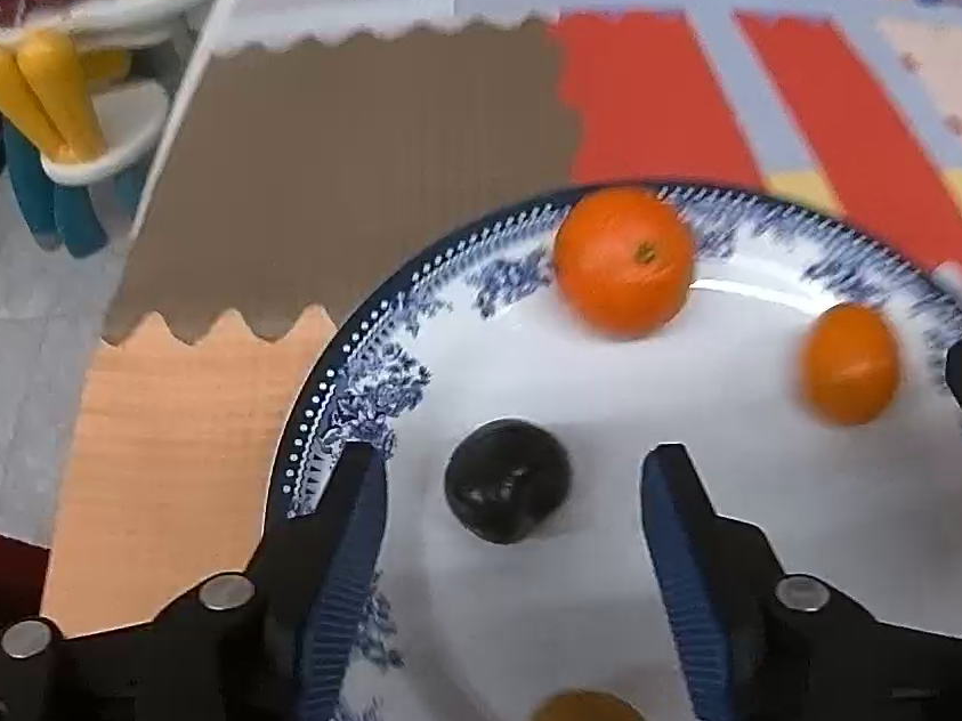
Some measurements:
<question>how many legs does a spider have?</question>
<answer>a spider has eight legs.</answer>
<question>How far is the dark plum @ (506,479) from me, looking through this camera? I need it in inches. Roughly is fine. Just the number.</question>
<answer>6</answer>
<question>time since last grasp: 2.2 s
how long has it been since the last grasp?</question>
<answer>2.2 seconds</answer>
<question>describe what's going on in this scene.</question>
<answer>a black gripper with blue-lined fingers is reaching over a white plate with a blue floral rim. on the plate are a dark round fruit and some orange ones, and the plate sits on a colourful patterned surface. at the top left there's something with yellow, white and teal parts.</answer>
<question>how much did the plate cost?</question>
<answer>can't tell from the photo</answer>
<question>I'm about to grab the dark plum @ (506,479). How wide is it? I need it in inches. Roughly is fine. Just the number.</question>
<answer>1</answer>
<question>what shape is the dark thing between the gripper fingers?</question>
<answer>round, like a ball</answer>
